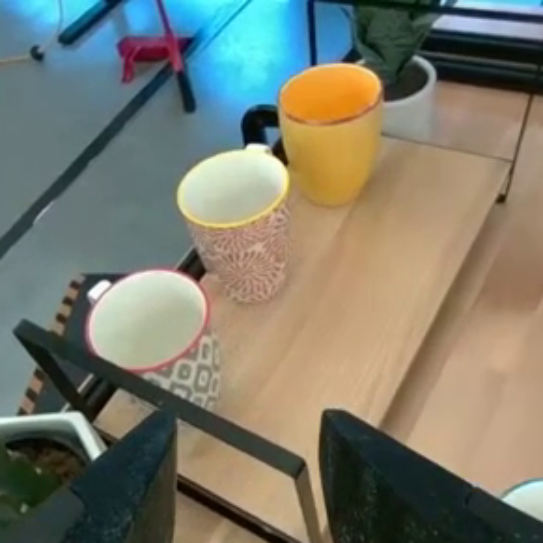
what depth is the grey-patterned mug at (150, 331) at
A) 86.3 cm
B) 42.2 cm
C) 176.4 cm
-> B)
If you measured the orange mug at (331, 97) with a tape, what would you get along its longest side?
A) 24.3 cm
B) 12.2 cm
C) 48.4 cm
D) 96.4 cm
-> B)
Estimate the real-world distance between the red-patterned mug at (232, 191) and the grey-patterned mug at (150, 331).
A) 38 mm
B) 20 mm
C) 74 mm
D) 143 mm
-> D)
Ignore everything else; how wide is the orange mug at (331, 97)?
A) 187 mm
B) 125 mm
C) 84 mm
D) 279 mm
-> C)
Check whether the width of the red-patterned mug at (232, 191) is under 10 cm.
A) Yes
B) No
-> A)
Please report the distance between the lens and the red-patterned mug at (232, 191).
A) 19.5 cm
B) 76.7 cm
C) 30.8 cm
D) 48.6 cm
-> D)
